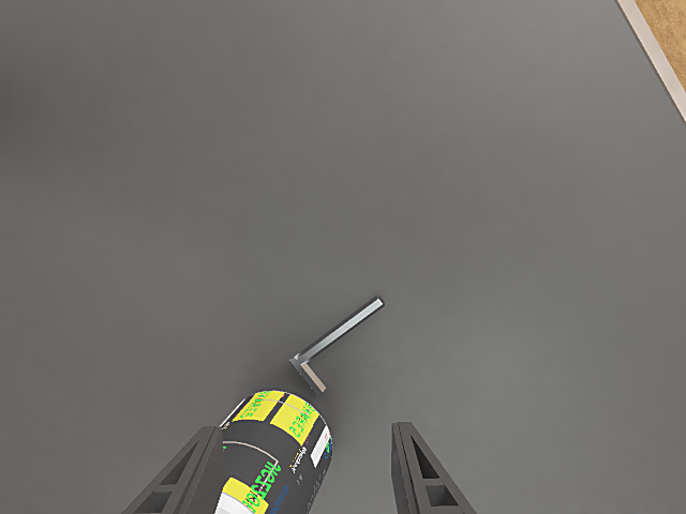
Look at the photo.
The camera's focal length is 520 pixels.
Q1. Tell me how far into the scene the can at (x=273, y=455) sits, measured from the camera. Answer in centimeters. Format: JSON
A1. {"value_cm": 28.0}

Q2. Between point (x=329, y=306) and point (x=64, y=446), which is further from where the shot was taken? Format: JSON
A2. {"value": "point (x=64, y=446)"}

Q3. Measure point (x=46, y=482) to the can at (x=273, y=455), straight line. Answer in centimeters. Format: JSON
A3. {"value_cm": 24.8}

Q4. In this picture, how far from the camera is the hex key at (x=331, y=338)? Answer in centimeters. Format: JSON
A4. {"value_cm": 32.2}

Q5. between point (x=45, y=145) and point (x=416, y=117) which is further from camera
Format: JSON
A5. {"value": "point (x=45, y=145)"}

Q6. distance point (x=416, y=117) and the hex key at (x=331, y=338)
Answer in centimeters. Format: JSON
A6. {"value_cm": 14.2}

